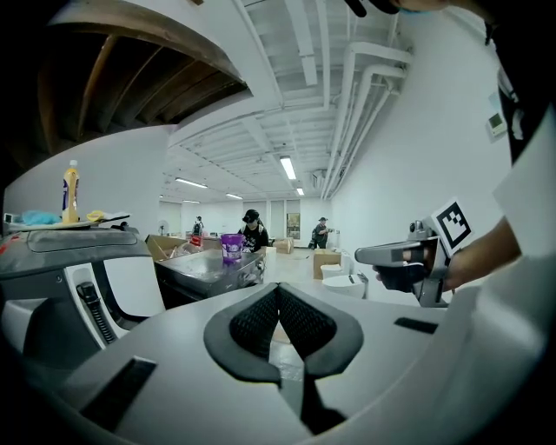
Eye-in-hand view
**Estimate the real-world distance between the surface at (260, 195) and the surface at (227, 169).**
Around 2.00m.

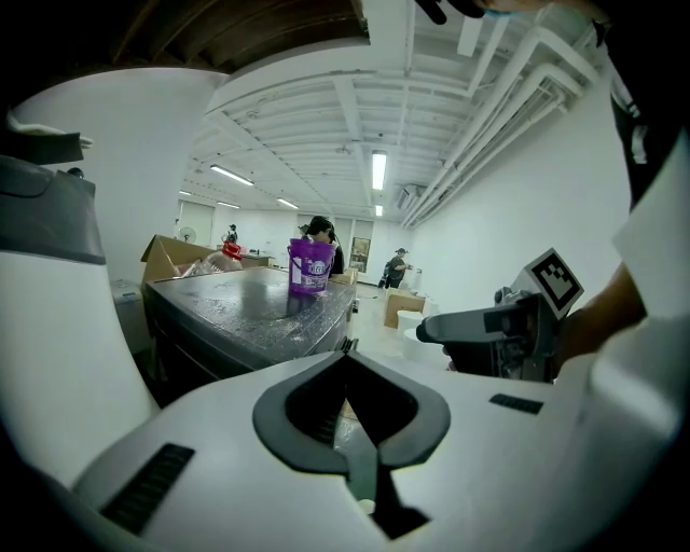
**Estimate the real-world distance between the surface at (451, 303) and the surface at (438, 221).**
Around 1.96m.

